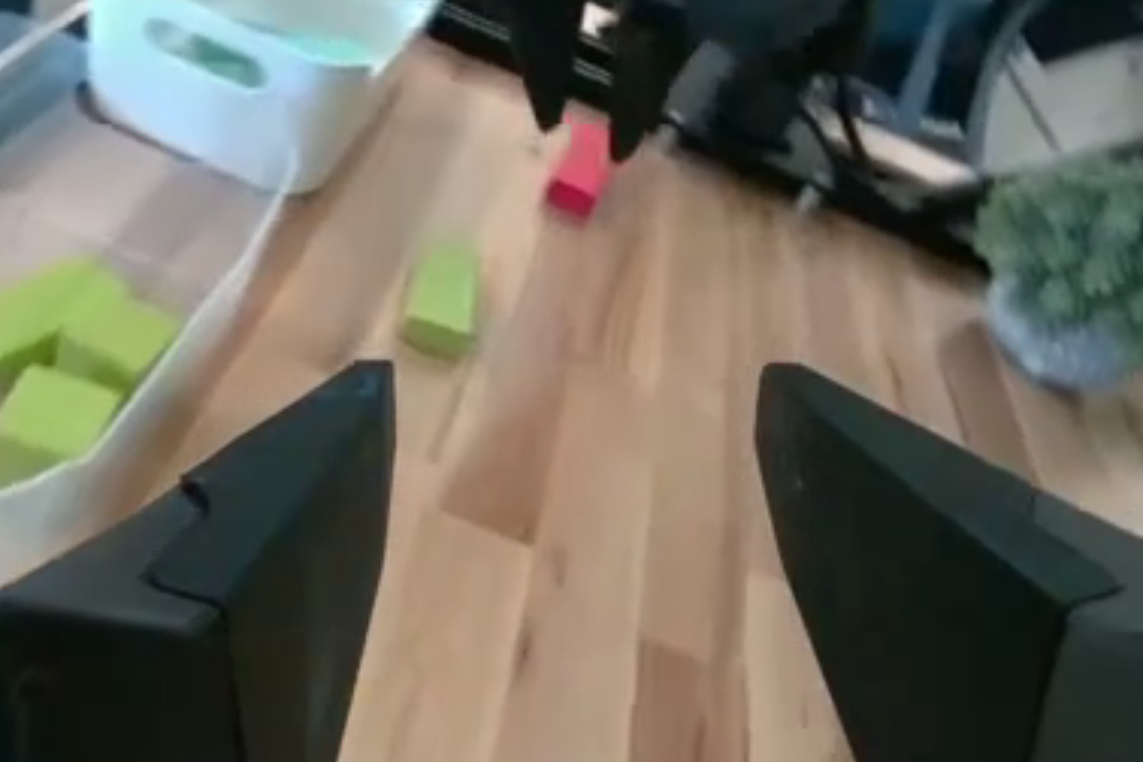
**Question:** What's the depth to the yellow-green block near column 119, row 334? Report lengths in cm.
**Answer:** 33.0 cm

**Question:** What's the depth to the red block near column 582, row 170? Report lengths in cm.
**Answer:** 56.9 cm

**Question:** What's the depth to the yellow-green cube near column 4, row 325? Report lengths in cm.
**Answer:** 33.2 cm

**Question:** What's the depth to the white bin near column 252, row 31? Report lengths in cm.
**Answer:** 42.7 cm

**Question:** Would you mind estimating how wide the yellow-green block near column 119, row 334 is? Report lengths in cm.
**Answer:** 3.1 cm

